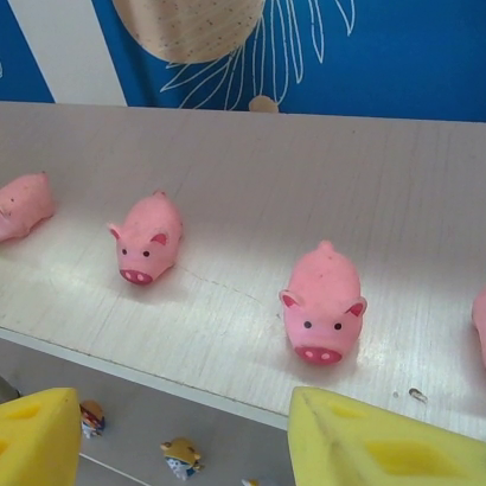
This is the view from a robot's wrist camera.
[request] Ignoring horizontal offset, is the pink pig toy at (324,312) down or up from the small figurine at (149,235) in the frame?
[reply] Down.
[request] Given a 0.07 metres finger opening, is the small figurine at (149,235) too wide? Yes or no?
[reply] No.
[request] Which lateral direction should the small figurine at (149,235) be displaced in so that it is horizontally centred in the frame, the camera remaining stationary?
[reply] Right.
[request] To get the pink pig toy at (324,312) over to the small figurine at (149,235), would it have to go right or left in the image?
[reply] Left.
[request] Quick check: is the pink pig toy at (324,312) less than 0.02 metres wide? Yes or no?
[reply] No.
